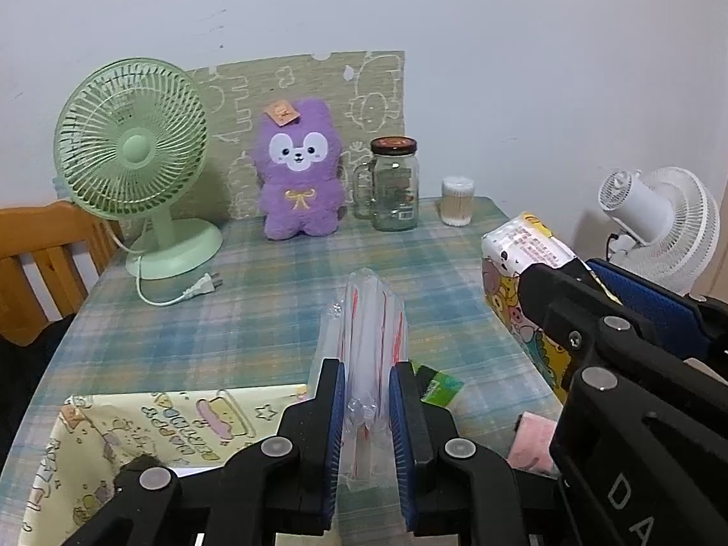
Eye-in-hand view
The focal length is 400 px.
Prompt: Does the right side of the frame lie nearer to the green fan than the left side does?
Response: no

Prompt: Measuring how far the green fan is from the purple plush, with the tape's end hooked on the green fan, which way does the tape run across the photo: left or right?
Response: right

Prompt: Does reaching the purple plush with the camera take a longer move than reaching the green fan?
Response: yes

